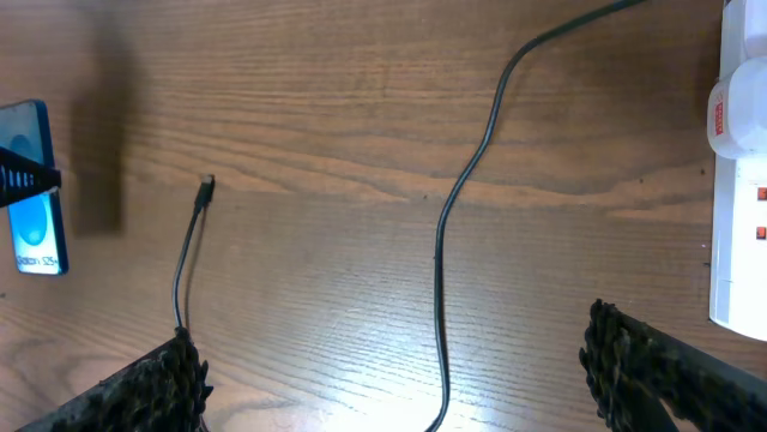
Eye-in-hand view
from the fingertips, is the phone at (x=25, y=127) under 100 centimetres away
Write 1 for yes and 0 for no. 1
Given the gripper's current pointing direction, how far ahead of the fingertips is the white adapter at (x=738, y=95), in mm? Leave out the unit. 135
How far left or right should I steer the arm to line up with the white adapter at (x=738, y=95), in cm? 18.4 right
